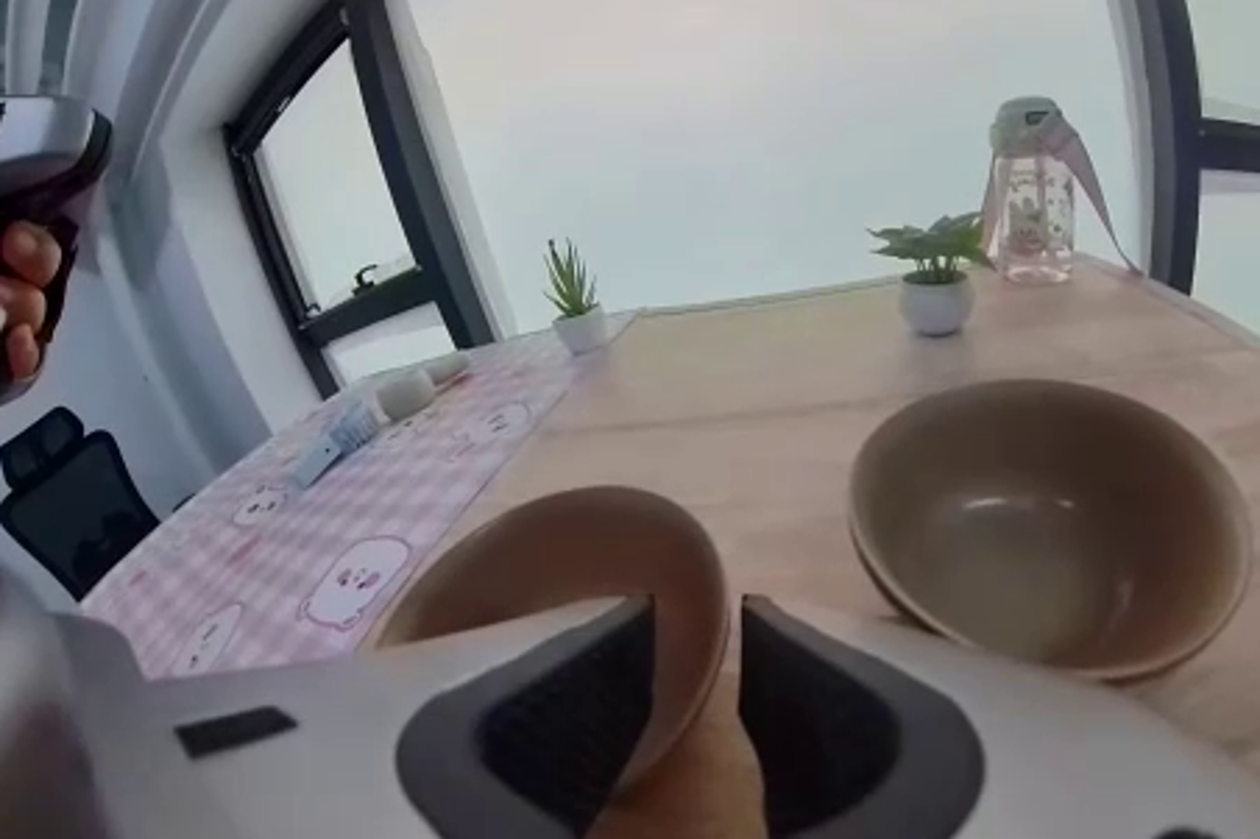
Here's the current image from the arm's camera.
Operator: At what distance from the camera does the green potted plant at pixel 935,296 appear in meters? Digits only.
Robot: 0.290
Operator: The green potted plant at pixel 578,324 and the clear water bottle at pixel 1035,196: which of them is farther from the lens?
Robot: green potted plant
